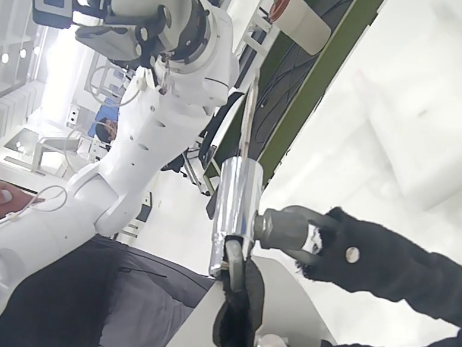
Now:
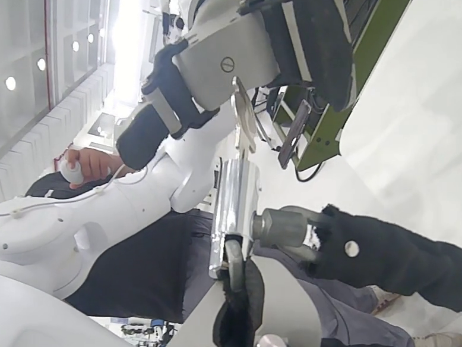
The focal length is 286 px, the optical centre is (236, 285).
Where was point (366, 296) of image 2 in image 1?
hidden
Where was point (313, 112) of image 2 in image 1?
hidden
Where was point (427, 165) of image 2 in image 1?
hidden
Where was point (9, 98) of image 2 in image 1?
out of view
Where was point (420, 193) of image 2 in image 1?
hidden
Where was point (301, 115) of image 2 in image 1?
hidden
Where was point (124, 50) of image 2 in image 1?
[58, 73]
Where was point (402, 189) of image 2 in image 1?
hidden
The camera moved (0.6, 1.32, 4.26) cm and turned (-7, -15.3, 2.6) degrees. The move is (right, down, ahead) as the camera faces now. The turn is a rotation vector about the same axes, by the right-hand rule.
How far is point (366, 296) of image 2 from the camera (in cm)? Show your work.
In image 1: hidden, so can't triangulate
Depth ≈ 117.3 cm
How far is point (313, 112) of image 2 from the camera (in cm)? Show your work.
In image 1: hidden, so can't triangulate
Depth ≈ 70.0 cm
